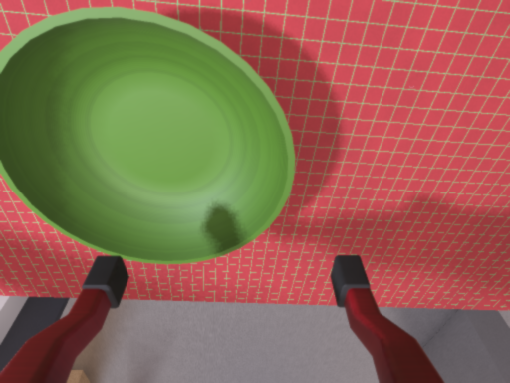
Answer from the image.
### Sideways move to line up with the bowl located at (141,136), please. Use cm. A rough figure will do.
left 5 centimeters

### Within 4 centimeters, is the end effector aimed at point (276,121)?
no

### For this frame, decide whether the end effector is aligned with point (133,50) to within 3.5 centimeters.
no

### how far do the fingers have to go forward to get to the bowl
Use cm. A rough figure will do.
6 centimeters

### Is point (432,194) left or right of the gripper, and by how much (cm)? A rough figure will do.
right 12 centimeters

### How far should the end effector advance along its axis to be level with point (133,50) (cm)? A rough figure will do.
5 centimeters

